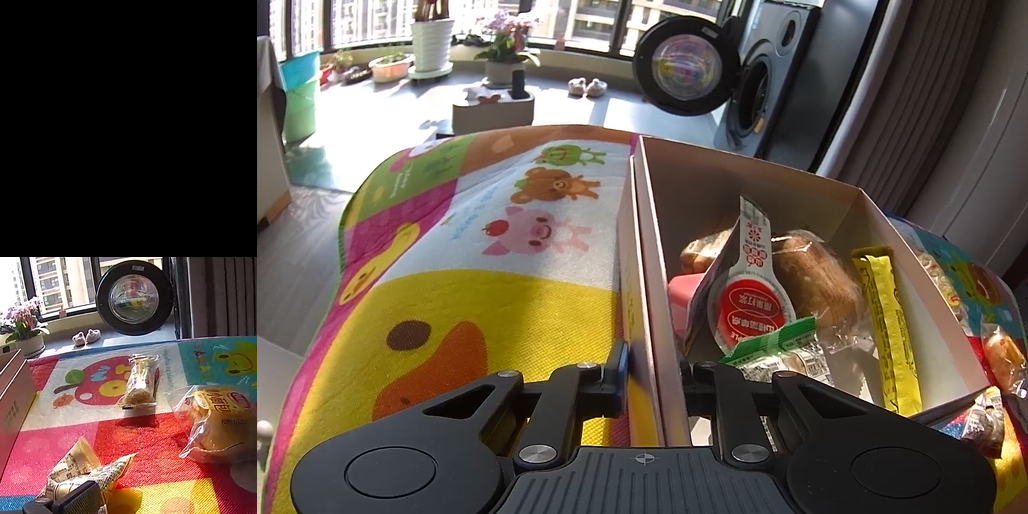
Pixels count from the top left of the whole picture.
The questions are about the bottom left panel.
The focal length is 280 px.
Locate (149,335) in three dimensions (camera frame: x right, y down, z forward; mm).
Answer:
(149, -387, 2152)

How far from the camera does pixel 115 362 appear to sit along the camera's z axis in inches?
16.41

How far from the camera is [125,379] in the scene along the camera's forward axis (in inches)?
14.33

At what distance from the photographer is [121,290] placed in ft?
5.741

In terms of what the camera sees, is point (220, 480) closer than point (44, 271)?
Yes

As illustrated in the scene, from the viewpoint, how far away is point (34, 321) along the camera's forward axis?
237.8cm

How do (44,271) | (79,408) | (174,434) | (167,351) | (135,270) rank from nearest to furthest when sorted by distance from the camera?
(174,434), (79,408), (167,351), (135,270), (44,271)

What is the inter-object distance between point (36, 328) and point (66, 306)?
1.566ft

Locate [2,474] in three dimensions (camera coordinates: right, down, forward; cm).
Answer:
(-12.5, 8.1, 24.4)

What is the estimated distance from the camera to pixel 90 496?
0.374 ft

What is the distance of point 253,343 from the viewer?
1.285ft

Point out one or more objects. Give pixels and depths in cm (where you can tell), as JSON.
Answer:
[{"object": "crumpled printed packet", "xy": [89, 476]}, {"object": "bagged bun", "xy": [225, 427], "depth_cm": 18.7}]

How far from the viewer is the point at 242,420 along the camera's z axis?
19.0 centimetres

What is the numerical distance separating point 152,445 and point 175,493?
0.193 ft

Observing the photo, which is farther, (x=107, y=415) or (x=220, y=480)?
(x=107, y=415)

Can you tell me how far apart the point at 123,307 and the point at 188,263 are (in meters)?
1.114

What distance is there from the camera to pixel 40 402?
353mm

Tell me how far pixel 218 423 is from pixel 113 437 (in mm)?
110
